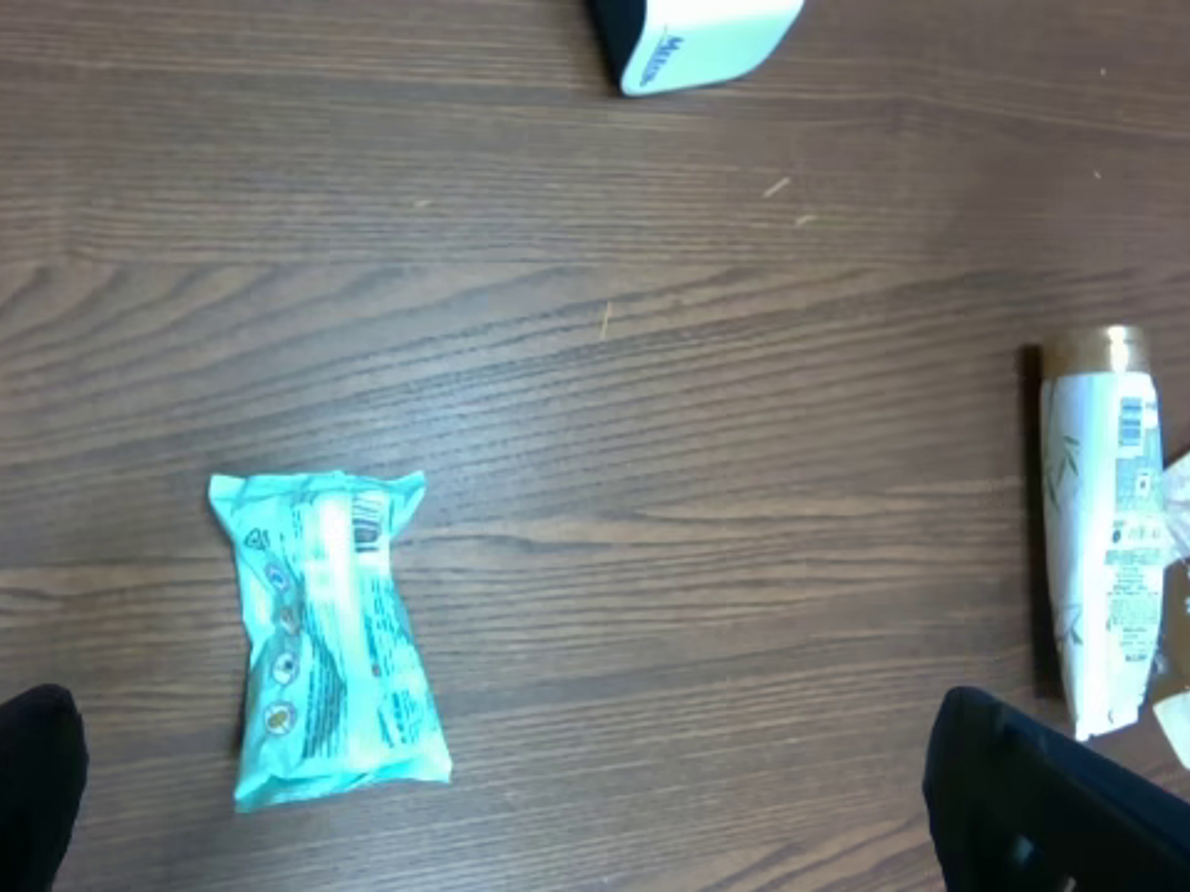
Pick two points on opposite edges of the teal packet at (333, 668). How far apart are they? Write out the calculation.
True size ≈ 12.3 cm
Endpoints: (316, 475), (344, 791)
Size in pixels = √((344 − 316)² + (791 − 475)²) = 317 px
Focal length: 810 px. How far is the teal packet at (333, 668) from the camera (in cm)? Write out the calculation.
Depth = focal length × true size ÷ size in pixels = 810 × 12.3 ÷ 317 = 31.4 cm
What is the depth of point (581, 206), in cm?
39.5
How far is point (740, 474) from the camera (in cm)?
39.8
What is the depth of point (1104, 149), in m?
0.49
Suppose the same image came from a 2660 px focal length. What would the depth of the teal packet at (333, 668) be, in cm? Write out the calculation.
Depth = focal length × true size ÷ size in pixels = 2660 × 12.3 ÷ 317 = 103.2 cm
